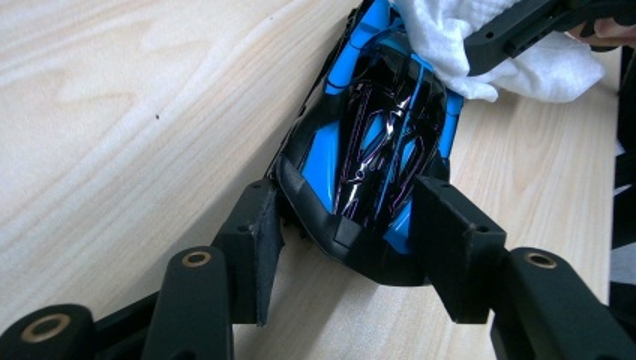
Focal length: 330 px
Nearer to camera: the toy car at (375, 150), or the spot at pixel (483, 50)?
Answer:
The toy car at (375, 150)
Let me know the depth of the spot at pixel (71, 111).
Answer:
10.9 centimetres
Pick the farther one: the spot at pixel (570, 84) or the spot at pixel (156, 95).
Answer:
The spot at pixel (570, 84)
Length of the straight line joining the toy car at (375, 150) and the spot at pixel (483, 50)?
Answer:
7.7 centimetres
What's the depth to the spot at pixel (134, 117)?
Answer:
11.6 centimetres
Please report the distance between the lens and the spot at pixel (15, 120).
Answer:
10.2 centimetres
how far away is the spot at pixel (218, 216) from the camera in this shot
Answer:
11.4 centimetres
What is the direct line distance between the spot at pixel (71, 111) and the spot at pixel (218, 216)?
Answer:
6.1 centimetres
